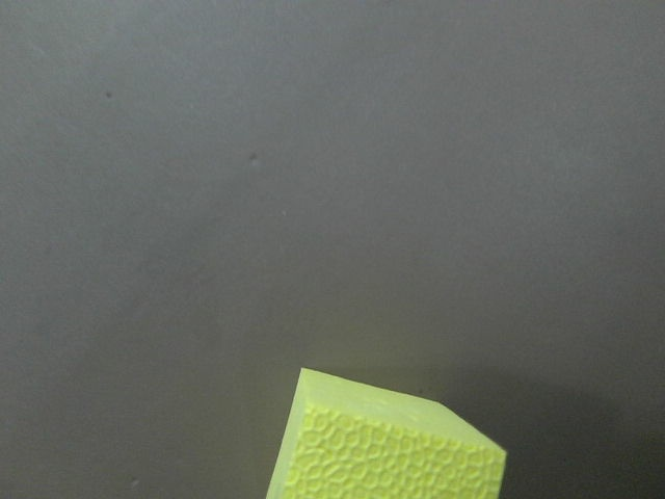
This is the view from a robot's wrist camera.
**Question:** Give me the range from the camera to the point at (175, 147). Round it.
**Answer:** 20 cm

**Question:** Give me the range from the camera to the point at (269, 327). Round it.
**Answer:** 20 cm

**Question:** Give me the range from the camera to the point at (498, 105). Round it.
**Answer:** 22 cm

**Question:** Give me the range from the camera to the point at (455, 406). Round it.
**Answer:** 20 cm

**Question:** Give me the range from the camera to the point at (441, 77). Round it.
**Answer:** 22 cm

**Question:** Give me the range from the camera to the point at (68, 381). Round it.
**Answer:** 19 cm

